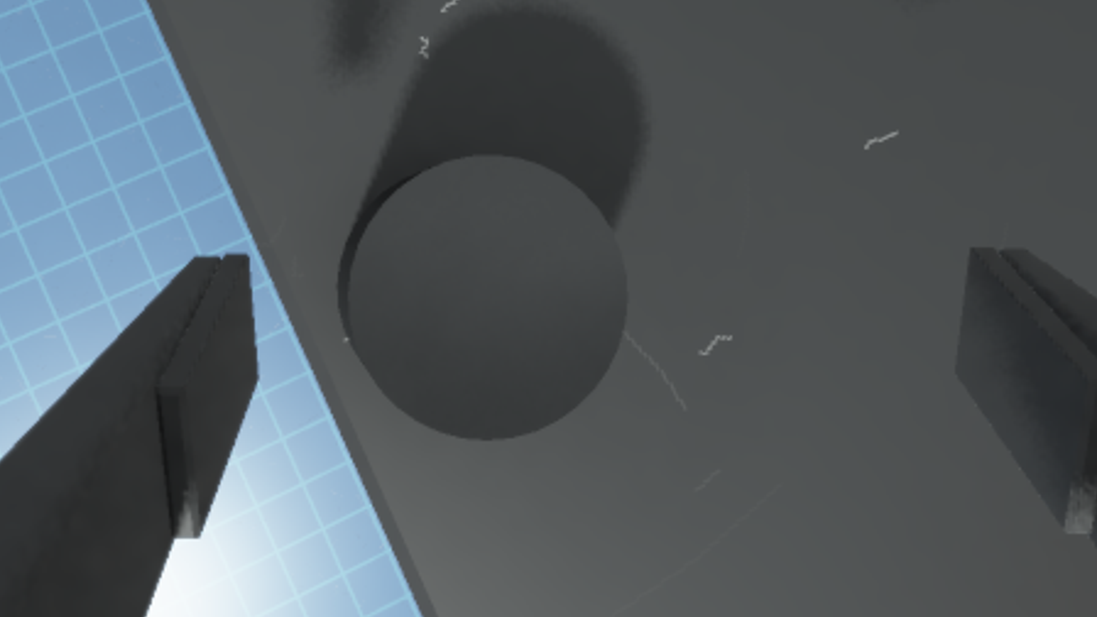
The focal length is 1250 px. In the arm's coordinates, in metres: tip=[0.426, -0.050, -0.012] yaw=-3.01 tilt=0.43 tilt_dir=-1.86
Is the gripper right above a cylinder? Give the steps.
Cylinder: at (483, 297)
Going straight down, the gripper lands at: (552, 299)
Error right in the image ≈ -0.009 m
Error up in the image ≈ 0.000 m
Image right, in the arm's axes = (cos(yaw), sin(yaw)) = (cos(-3.01), sin(-3.01)) = (-0.991, -0.131)
Image up, in the arm's axes = (-sin(yaw), cos(yaw)) = (0.131, -0.991)
Move = error right · image right + error up · image up = -0.009 · (-0.991, -0.131) + 0.000 · (0.131, -0.991) = (0.009, 0.001) m
New position = tip + move = (0.426, -0.050) + (0.009, 0.001) = (0.435, -0.049) m
Distance to move = √(0.009² + 0.001²) = 0.009 m
Lined up (within 0.02 m)? 0.009 < 0.02, so yes
